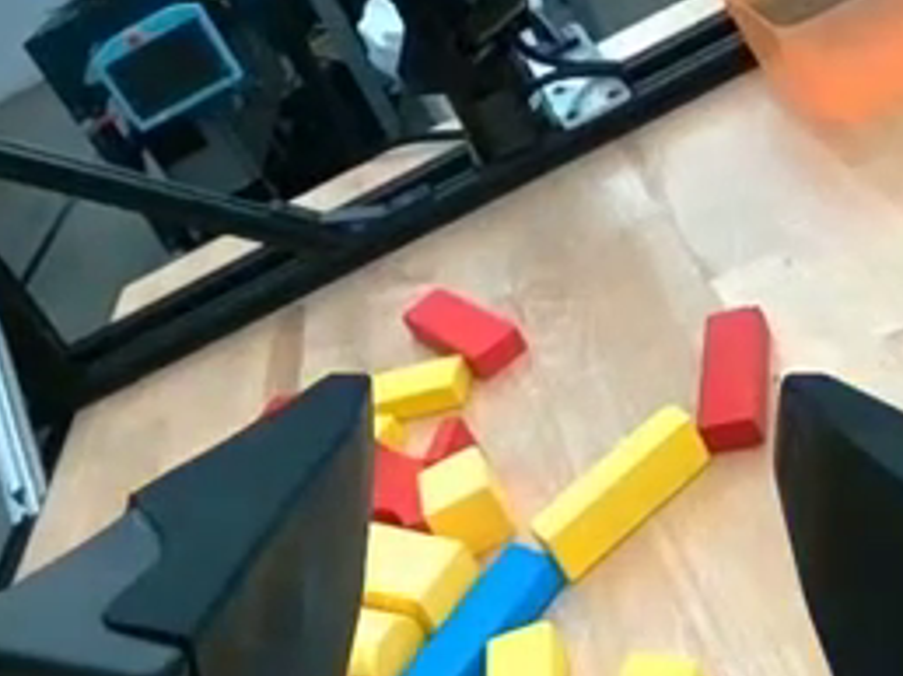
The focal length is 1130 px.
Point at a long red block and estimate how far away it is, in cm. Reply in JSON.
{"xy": [453, 439], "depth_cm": 52.5}
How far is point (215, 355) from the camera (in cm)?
76.9
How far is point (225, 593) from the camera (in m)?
0.063
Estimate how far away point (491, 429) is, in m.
0.548
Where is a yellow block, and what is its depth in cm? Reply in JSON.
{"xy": [656, 460], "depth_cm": 44.5}
